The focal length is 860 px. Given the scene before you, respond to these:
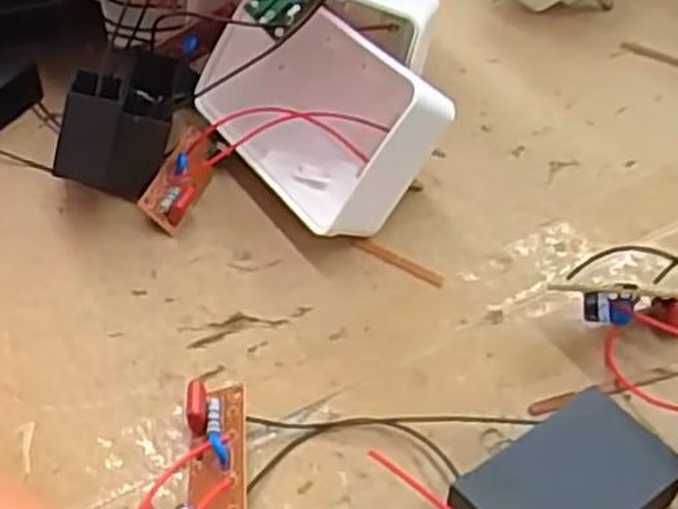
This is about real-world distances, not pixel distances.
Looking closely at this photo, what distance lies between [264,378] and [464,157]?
12.3 centimetres

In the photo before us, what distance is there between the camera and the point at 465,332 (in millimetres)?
262

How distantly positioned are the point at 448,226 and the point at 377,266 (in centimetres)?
3.2

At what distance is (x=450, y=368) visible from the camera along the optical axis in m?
0.252

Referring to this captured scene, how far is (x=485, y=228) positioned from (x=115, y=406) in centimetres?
13.4

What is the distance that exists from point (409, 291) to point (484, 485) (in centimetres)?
7.8

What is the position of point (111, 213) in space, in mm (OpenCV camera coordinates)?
(-79, -14, 291)

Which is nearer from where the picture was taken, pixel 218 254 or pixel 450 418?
pixel 450 418

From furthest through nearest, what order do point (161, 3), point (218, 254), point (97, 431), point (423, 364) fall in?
point (161, 3), point (218, 254), point (423, 364), point (97, 431)

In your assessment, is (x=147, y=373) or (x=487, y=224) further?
(x=487, y=224)

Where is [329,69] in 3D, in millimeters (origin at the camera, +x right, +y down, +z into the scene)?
(-4, -67, 312)

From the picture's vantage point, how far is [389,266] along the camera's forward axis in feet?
0.912

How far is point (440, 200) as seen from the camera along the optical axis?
0.304 metres

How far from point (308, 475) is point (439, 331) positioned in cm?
6.2

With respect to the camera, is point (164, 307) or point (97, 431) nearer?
point (97, 431)

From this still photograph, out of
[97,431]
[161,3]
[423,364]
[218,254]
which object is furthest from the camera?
[161,3]

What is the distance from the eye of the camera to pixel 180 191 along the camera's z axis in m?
0.285

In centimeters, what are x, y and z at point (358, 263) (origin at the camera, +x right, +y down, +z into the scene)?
(0.6, 0.3, 28.0)

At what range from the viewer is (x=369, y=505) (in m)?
0.221

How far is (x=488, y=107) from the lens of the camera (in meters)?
0.344

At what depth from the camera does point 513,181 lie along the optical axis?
0.311 m

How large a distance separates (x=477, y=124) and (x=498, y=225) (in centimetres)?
5.5

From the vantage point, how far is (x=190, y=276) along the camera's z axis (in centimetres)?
27.3
